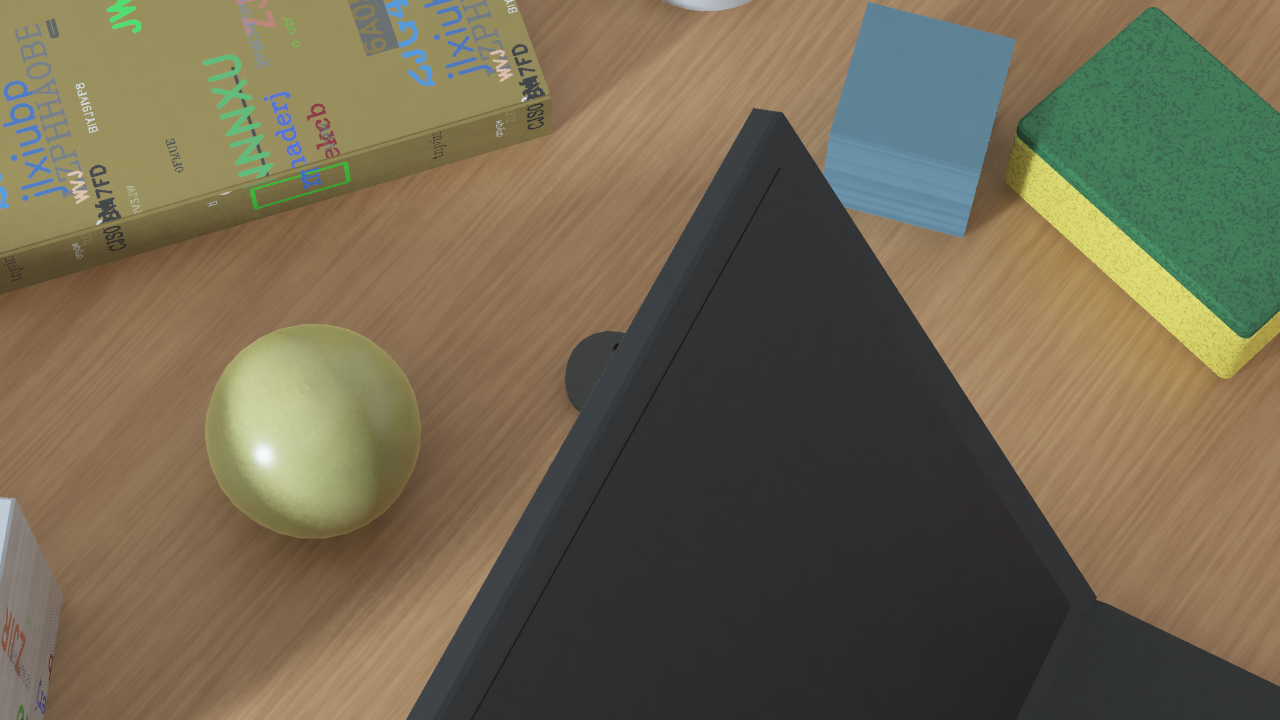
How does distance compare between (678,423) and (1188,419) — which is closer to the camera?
(678,423)

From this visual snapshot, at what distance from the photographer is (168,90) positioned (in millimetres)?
843

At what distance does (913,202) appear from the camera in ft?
2.765

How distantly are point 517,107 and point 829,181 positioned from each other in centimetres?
9.0

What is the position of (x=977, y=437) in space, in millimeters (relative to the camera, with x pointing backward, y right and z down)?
(-739, 83, 19)

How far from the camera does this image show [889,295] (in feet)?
2.287

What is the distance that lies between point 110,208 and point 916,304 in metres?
0.225

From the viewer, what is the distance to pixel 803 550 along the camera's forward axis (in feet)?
2.252

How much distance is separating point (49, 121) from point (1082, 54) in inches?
11.69

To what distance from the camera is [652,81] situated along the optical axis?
2.862 feet

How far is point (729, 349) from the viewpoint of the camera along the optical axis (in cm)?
65.1

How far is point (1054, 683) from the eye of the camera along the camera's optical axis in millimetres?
790

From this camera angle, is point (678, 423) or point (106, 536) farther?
point (106, 536)

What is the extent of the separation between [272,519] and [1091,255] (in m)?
0.242

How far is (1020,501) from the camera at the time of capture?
76.0 cm

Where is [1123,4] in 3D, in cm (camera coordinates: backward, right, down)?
(-88.5, 14.2, -10.4)

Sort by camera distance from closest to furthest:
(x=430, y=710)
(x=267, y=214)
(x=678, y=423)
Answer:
(x=430, y=710) < (x=678, y=423) < (x=267, y=214)

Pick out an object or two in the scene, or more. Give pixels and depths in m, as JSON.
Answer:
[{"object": "ball", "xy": [313, 431], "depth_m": 0.769}, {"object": "block", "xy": [916, 118], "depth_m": 0.821}]
